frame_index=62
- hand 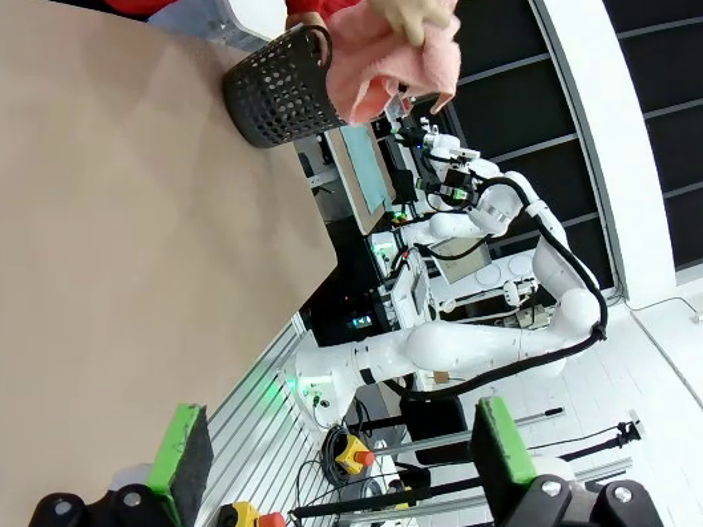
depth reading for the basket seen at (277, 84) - 0.86 m
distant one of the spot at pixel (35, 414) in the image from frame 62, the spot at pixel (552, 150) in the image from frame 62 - The spot at pixel (552, 150) in the image from frame 62
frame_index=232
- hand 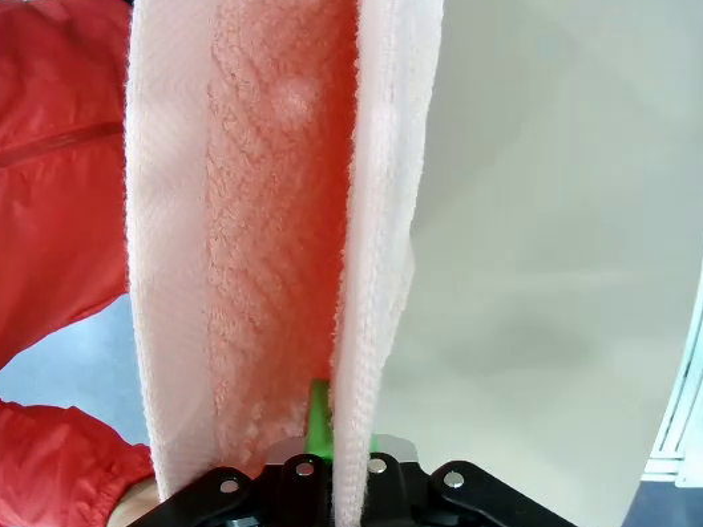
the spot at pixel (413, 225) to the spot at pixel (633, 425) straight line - 0.35 m
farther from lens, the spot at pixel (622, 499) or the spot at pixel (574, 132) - The spot at pixel (622, 499)
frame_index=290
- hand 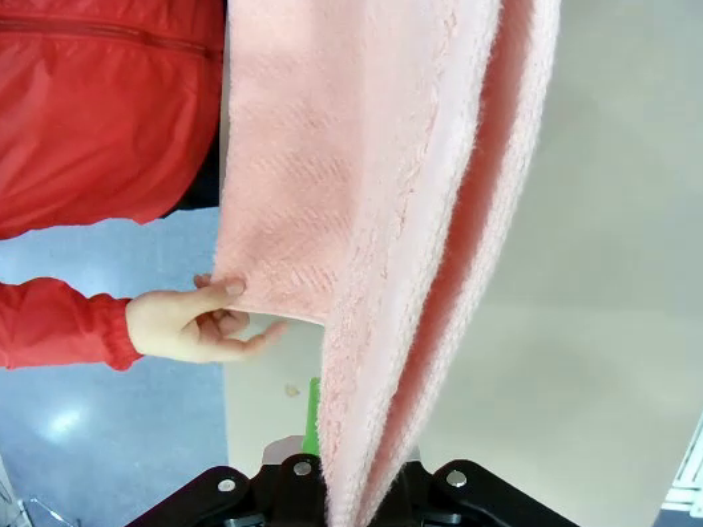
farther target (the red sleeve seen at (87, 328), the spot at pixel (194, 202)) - The spot at pixel (194, 202)
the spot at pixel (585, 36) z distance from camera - 0.40 m
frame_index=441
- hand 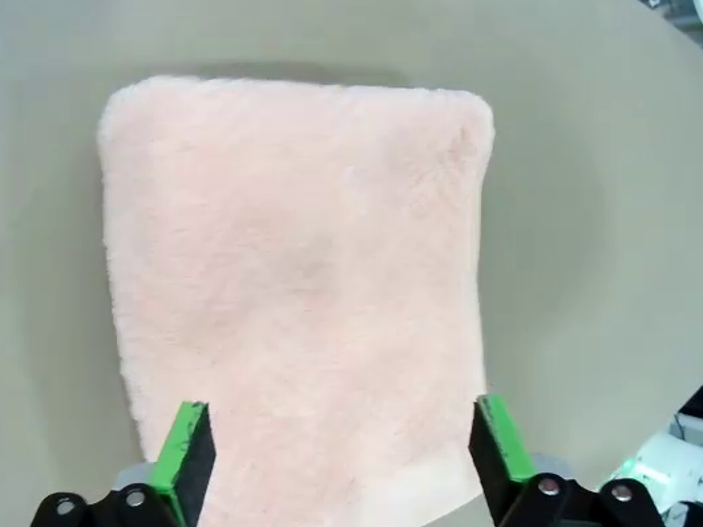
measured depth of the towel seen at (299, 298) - 0.22 m
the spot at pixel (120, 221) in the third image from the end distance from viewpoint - 0.48 m
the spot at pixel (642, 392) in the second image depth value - 0.46 m
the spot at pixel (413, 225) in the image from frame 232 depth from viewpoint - 0.49 m
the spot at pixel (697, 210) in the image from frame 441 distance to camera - 0.60 m
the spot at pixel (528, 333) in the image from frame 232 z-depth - 0.48 m
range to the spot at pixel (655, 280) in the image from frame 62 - 3.75 m
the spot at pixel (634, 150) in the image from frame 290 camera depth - 0.41 m
